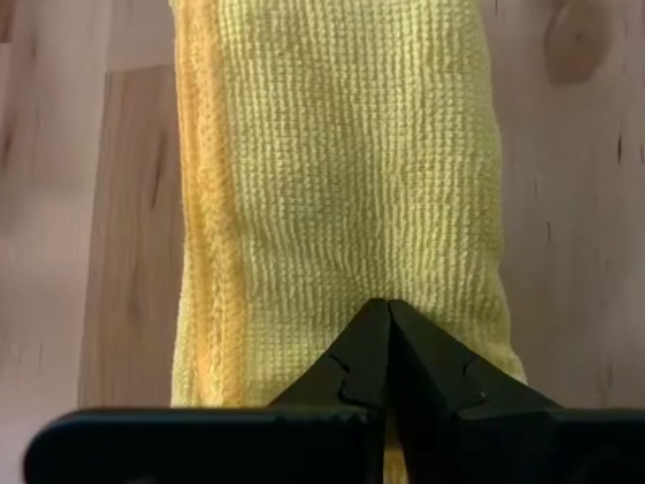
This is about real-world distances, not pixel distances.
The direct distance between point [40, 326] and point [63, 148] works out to 6.2 cm.
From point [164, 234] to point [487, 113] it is 10.2 cm.
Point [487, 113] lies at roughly 10.2 cm from the camera.
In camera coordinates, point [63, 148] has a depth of 16.0 cm.
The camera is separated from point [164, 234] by 14.3 cm.
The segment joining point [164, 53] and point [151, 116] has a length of 2.3 cm.
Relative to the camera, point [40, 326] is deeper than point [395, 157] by 4.8 cm.
